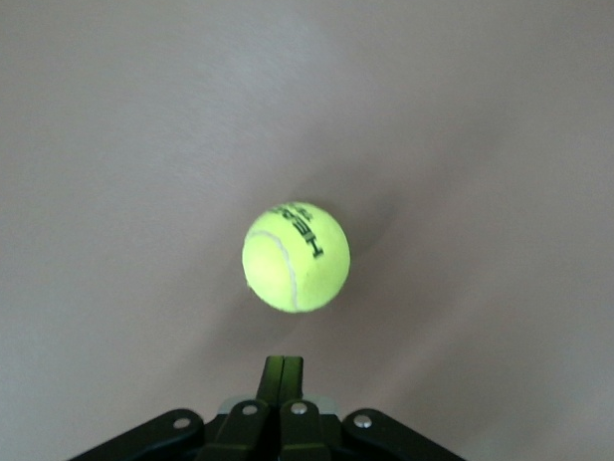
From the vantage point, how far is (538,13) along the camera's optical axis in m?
0.250

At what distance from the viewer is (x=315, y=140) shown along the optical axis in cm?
25.5

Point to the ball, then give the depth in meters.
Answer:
(297, 255), 0.211 meters

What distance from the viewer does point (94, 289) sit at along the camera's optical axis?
26.2 centimetres

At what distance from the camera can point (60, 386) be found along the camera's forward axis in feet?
0.892

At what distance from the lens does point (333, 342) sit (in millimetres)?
280

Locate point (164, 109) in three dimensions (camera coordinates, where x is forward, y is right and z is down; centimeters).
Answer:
(24.5, -9.1, -7.7)

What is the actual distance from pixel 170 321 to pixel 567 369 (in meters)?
0.303

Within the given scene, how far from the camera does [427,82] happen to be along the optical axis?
25.3cm

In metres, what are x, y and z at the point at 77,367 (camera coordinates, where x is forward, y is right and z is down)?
(0.270, -0.163, 0.097)

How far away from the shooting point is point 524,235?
275 millimetres

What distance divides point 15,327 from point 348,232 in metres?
0.238

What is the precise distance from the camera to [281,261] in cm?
21.3

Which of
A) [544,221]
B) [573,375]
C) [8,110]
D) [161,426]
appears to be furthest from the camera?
[573,375]

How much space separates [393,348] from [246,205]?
0.150 metres

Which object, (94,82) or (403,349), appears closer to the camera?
(94,82)

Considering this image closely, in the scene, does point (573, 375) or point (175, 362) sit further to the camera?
point (573, 375)

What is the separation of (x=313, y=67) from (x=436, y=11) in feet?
0.283
